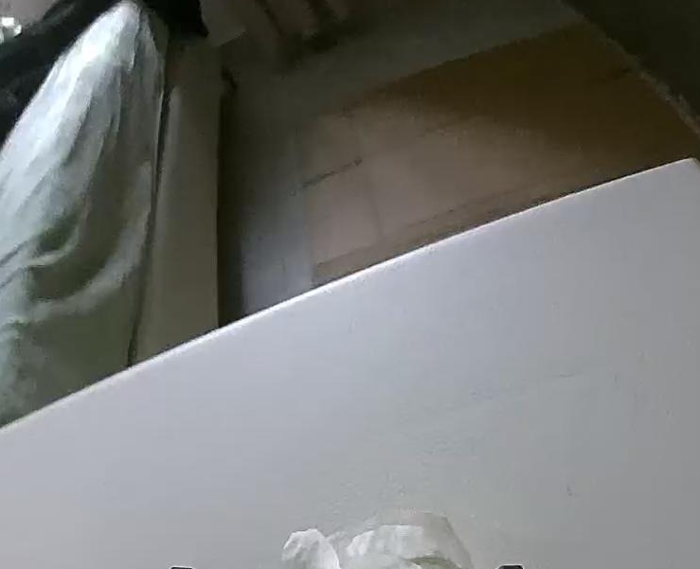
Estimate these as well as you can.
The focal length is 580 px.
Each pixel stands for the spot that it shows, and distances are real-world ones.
The vector from the point at (655, 386) to the point at (493, 291) has a length of 7.6 centimetres.
Measured point to point, the point at (165, 529) and the point at (135, 294) are 44.2 centimetres apart.
The segment joining the point at (351, 76) and the point at (342, 374) has a length of 120.5 centimetres.
The distance from the camera to the point at (561, 493) is 16.9 centimetres.
